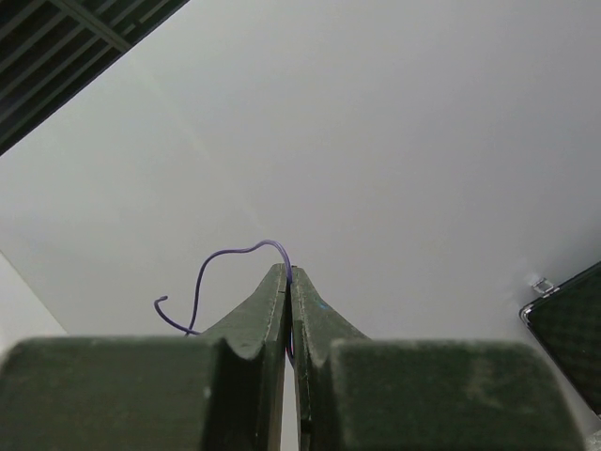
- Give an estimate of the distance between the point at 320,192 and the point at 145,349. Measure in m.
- The Euclidean distance from the point at 320,192 to the point at 145,349 measures 0.583 m.
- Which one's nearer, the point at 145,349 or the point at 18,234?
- Between the point at 145,349 and the point at 18,234, the lens is nearest to the point at 145,349.
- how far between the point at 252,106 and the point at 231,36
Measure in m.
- Measured in 3D, the distance from the point at 252,106 to the point at 231,36 is 0.115 m.
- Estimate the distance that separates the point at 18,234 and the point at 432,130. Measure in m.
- Going straight from the point at 18,234 to the point at 432,130 covers 0.720 m.
